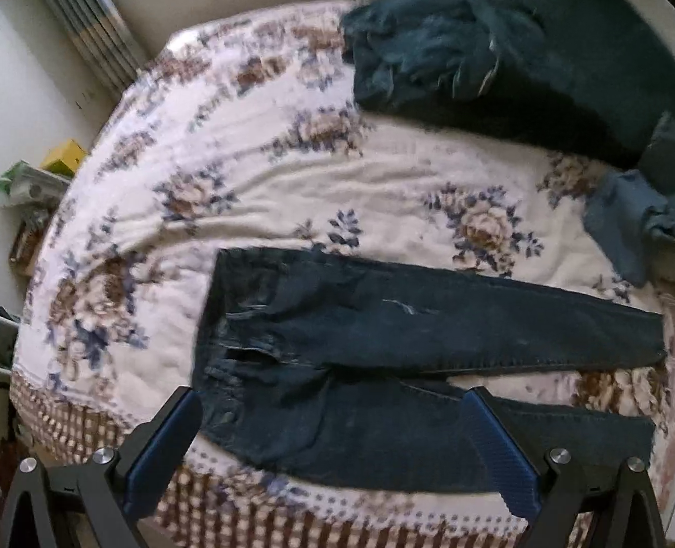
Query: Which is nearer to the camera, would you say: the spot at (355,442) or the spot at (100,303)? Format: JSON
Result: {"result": "spot at (355,442)"}
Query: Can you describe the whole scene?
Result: A pair of dark jeans is spread out on a bed with a flower-patterned cover, and more dark fabric lies bunched up towards the top right. Two gripper fingers reach in from the bottom corners, and part of a curtain and a few small items can be seen along the left side.
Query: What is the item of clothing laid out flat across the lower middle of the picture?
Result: A pair of jeans
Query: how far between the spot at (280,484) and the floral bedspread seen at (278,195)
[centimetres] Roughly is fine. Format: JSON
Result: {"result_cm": 51}
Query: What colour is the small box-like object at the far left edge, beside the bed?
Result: Yellow
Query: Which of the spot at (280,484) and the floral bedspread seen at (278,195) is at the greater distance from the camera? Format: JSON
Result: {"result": "floral bedspread seen at (278,195)"}
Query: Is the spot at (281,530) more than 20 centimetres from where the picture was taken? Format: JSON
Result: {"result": true}
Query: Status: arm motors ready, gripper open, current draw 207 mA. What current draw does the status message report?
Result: 207 mA
